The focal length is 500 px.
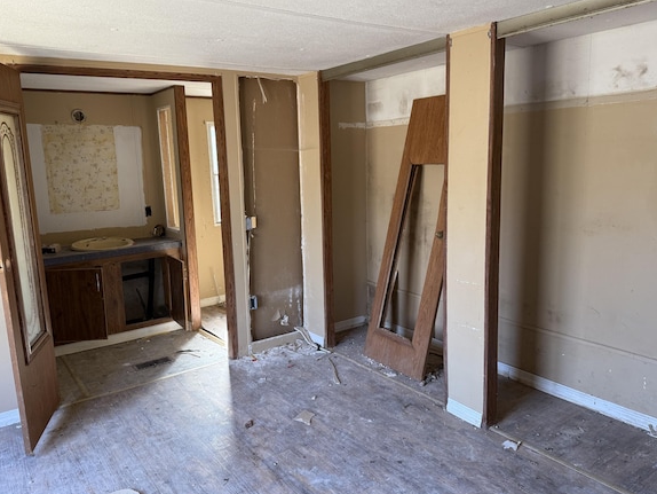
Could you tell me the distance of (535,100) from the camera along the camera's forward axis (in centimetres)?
322

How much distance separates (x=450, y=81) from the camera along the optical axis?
2831 millimetres

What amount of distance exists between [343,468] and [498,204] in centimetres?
165

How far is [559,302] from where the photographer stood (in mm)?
3291

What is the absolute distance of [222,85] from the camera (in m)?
3.69

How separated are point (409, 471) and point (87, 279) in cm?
311

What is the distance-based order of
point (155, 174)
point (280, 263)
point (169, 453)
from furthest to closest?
1. point (155, 174)
2. point (280, 263)
3. point (169, 453)

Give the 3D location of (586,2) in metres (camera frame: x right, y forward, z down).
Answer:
(1.14, 2.19, -1.08)

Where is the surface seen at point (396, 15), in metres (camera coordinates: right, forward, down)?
(0.32, 2.33, -1.09)

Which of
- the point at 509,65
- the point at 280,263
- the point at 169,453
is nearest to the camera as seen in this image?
the point at 169,453

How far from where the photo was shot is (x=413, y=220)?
421 centimetres

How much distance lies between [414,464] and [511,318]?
1410 millimetres

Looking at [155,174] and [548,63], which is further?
[155,174]

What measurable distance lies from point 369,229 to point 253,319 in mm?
1370

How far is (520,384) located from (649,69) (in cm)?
213

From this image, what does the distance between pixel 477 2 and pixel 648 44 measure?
117 cm

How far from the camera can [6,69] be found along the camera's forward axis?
2.79 m

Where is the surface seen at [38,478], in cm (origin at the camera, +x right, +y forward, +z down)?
(-152, 259, 121)

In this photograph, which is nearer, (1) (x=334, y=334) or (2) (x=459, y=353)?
(2) (x=459, y=353)

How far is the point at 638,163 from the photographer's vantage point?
9.22 ft

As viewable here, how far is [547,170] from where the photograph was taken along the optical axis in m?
3.23

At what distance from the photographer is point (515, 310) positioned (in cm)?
355
